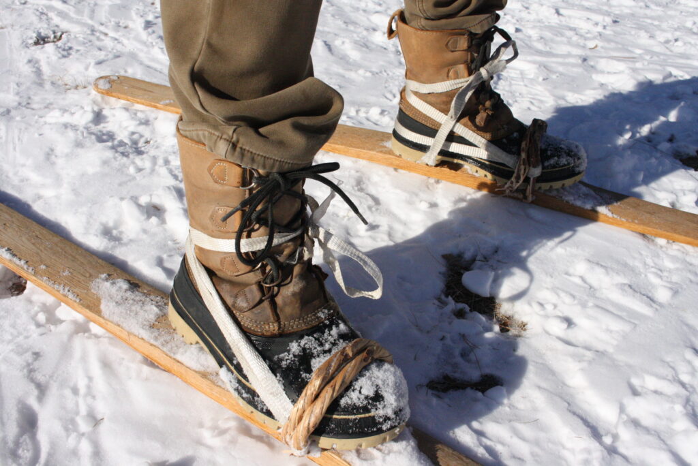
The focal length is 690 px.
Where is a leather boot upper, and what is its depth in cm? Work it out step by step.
Position in the image: (240, 278)
Opposite edges: (177, 131), (301, 329)
Span in pixels = sqrt((301 - 177)^2 + (329 - 131)^2) = 234 px
Real span: about 25.5 cm
Depth = focal length * real span / span in pixels = 690 * 25.5 / 234 = 75.2 cm
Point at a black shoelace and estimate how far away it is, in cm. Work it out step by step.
Position in the image: (270, 197)
Opposite edges: (236, 245), (335, 162)
Span in pixels = sqrt((335 - 236)^2 + (245 - 162)^2) = 129 px
Real span: about 13.3 cm
Depth = focal length * real span / span in pixels = 690 * 13.3 / 129 = 71.1 cm
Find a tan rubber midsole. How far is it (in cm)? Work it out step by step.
Position in the image: (272, 422)
Opposite edges: (168, 317), (369, 447)
Span in pixels = sqrt((369 - 168)^2 + (447 - 317)^2) = 239 px
Real span: about 25.5 cm
Depth = focal length * real span / span in pixels = 690 * 25.5 / 239 = 73.6 cm
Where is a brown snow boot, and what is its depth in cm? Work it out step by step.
Position in the image: (275, 307)
Opposite edges: (178, 131), (354, 446)
Span in pixels = sqrt((354 - 178)^2 + (446 - 131)^2) = 361 px
Real span: about 38.8 cm
Depth = focal length * real span / span in pixels = 690 * 38.8 / 361 = 74.2 cm
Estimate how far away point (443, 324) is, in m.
0.949
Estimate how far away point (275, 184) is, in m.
0.704
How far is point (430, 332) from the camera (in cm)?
93.5
